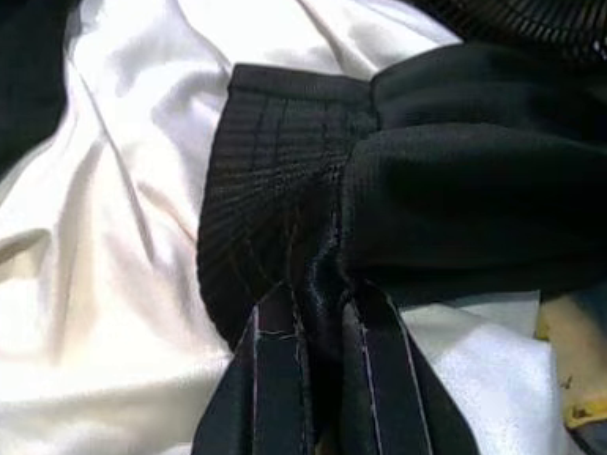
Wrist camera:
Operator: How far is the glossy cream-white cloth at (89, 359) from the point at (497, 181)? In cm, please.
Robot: They're about 8.4 centimeters apart.
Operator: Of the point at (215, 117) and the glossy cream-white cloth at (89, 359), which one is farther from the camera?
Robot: The point at (215, 117) is the more distant one.
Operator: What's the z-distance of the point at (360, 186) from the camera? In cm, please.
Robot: Looks like 10.8 centimeters.
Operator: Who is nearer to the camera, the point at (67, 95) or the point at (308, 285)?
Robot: the point at (308, 285)
